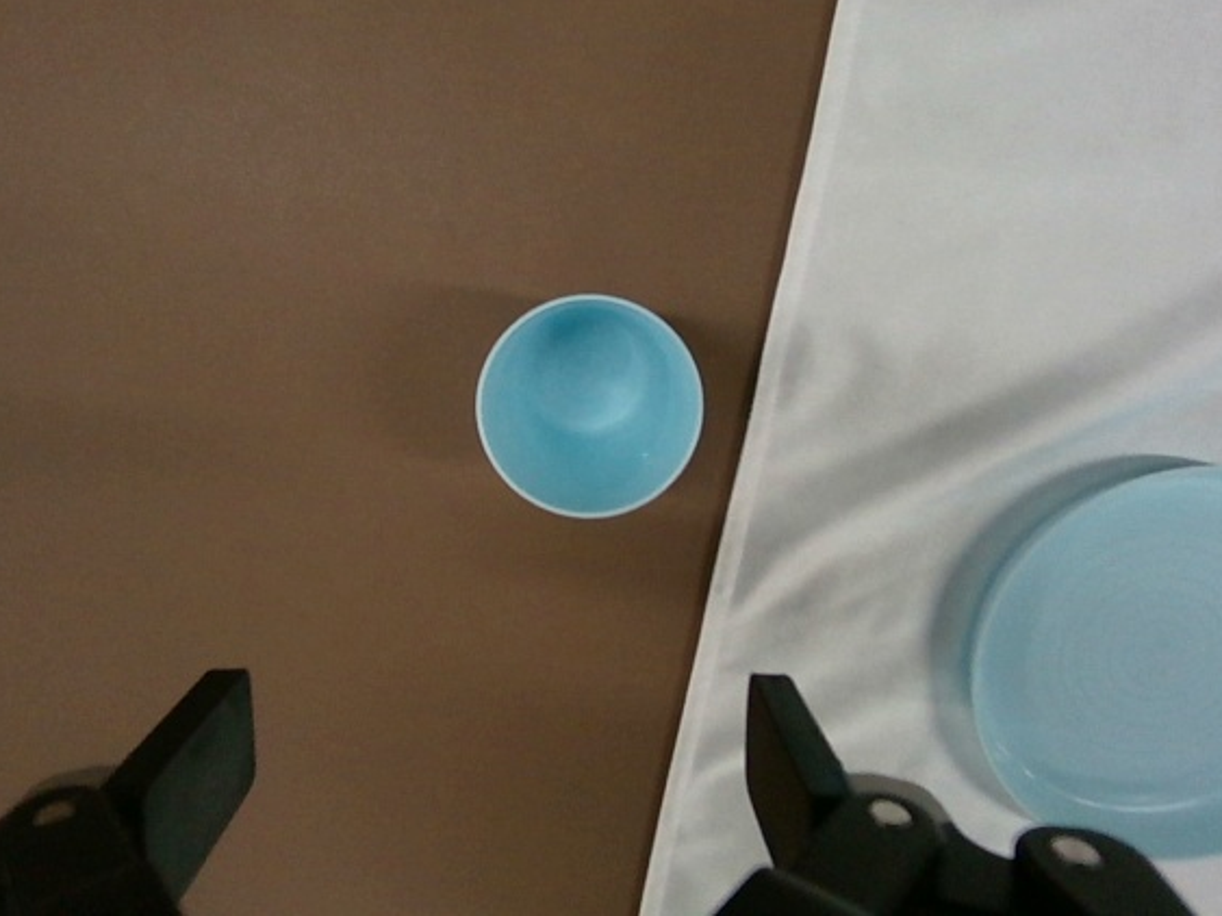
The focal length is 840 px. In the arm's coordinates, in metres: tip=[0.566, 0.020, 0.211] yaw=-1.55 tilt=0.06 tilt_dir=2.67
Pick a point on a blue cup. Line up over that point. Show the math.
Blue cup: pixel (591, 393)
Where the gripper would land: (541, 477)
Offset right in the image ≈ 0.023 m
Offset up in the image ≈ 0.038 m
Image right, in the arm's axes = (cos(yaw), sin(yaw)) = (cos(-1.55), sin(-1.55)) = (0.021, -1.000)
Image up, in the arm's axes = (-sin(yaw), cos(yaw)) = (1.000, 0.021)
Move = offset right × image right + offset up × image up = 0.023 × (0.021, -1.000) + 0.038 × (1.000, 0.021) = (0.038, -0.022) m
New position = tip + move = (0.566, 0.020) + (0.038, -0.022) = (0.604, -0.002) m
Distance to move = √(0.038² + (-0.022)²) = 0.044 m
Lined up before the move (within 0.02 m)? 0.044 ≥ 0.02, so no
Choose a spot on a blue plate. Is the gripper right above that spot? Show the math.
Blue plate: pixel (1105, 634)
Where the gripper would land: (541, 477)
Offset right in the image ≈ 0.256 m
Offset up in the image ≈ -0.077 m
Image right, in the arm's axes = (cos(yaw), sin(yaw)) = (cos(-1.55), sin(-1.55)) = (0.021, -1.000)
Image up, in the arm's axes = (-sin(yaw), cos(yaw)) = (1.000, 0.021)
Move = offset right × image right + offset up × image up = 0.256 × (0.021, -1.000) + (-0.077) × (1.000, 0.021) = (-0.072, -0.258) m
New position = tip + move = (0.566, 0.020) + (-0.072, -0.258) = (0.494, -0.238) m
Distance to move = √((-0.072)² + (-0.258)²) = 0.268 m
Lined up (within 0.02 m)? 0.268 ≥ 0.02, so no
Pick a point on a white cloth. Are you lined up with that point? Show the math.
White cloth: pixel (1006, 313)
Where the gripper would land: (541, 477)
Offset right in the image ≈ 0.201 m
Offset up in the image ≈ 0.070 m
Image right, in the arm's axes = (cos(yaw), sin(yaw)) = (cos(-1.55), sin(-1.55)) = (0.021, -1.000)
Image up, in the arm's axes = (-sin(yaw), cos(yaw)) = (1.000, 0.021)
Move = offset right × image right + offset up × image up = 0.201 × (0.021, -1.000) + 0.070 × (1.000, 0.021) = (0.074, -0.200) m
New position = tip + move = (0.566, 0.020) + (0.074, -0.200) = (0.640, -0.180) m
Distance to move = √(0.074² + (-0.200)²) = 0.213 m
Lined up (within 0.02 m)? 0.213 ≥ 0.02, so no
